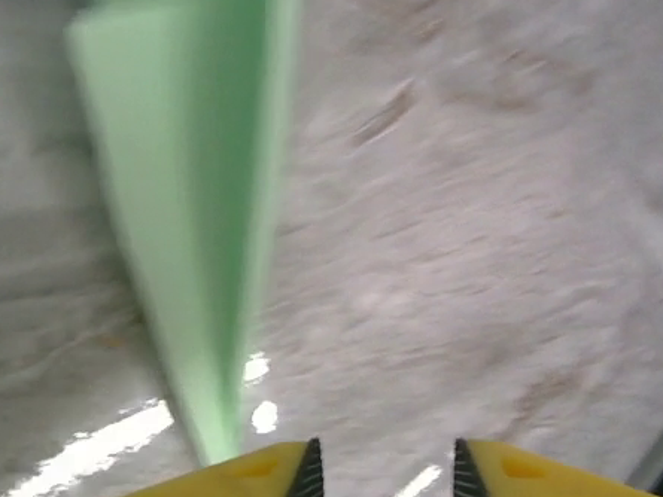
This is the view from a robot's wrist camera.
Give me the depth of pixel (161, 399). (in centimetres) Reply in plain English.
From the lens, pixel (161, 399) is about 11.7cm away.

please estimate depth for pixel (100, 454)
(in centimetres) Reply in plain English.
The estimated depth of pixel (100, 454) from the camera is 11.1cm.

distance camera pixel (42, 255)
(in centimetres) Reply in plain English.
Measured from the camera, pixel (42, 255) is 10.2cm away.

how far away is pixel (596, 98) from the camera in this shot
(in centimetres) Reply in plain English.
In this image, the depth of pixel (596, 98) is roughly 21.9cm.

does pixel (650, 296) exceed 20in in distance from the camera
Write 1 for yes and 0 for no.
0

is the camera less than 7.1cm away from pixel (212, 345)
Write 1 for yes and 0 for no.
0

